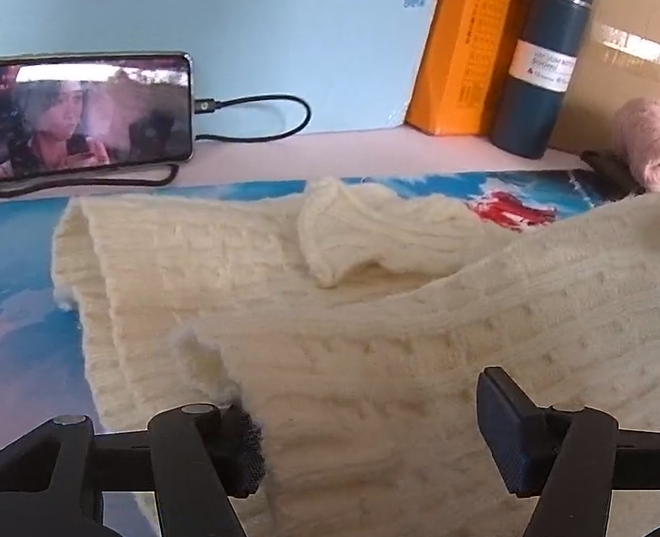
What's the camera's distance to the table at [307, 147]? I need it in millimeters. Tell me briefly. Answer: The table at [307, 147] sits 448 millimeters from the camera.
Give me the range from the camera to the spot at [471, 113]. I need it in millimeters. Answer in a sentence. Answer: In camera coordinates, the spot at [471, 113] has a depth of 571 millimeters.
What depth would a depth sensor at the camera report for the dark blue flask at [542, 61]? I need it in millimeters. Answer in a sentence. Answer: The dark blue flask at [542, 61] has a depth from the camera of 518 millimeters.
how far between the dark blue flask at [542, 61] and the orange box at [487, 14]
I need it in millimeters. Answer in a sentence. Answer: The distance from the dark blue flask at [542, 61] to the orange box at [487, 14] is 71 millimeters.
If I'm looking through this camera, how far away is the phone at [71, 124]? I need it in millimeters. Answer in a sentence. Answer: The distance from the camera to the phone at [71, 124] is 312 millimeters.
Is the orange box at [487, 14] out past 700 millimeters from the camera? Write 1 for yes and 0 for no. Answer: 0
